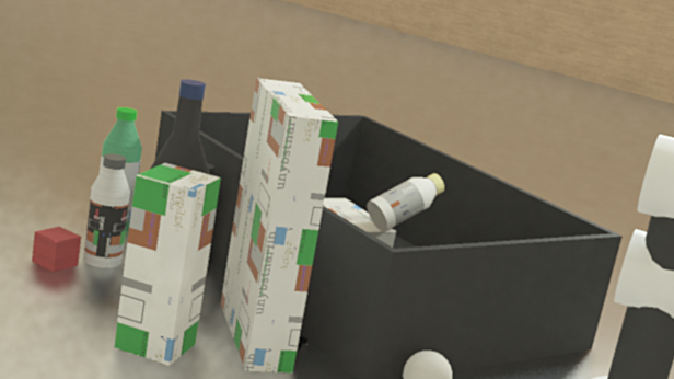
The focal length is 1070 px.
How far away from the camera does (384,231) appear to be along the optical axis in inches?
61.54

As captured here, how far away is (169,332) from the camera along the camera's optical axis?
1.206 m

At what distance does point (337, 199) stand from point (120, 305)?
532 millimetres

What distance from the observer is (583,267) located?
142.0 cm

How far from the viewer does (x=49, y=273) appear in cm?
140.8

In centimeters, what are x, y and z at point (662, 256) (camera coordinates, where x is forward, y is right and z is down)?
(119.0, 36.3, 7.5)

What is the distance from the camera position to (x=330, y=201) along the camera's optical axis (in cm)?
166.2

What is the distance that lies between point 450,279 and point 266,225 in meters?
0.239

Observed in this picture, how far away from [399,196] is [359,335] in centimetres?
33.1

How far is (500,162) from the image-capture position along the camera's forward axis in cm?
249.8

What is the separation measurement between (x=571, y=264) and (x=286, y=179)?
444 mm

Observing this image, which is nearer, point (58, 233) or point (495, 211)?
point (58, 233)

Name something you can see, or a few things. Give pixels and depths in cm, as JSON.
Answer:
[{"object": "box", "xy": [277, 224], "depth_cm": 118.9}, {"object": "bottle", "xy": [107, 215], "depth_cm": 143.7}, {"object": "cube", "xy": [56, 249], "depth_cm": 140.4}]

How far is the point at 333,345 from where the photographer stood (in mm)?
1307

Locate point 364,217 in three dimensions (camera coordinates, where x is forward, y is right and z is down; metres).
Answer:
(1.611, 0.042, 0.042)

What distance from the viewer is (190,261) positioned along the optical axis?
1.199 m
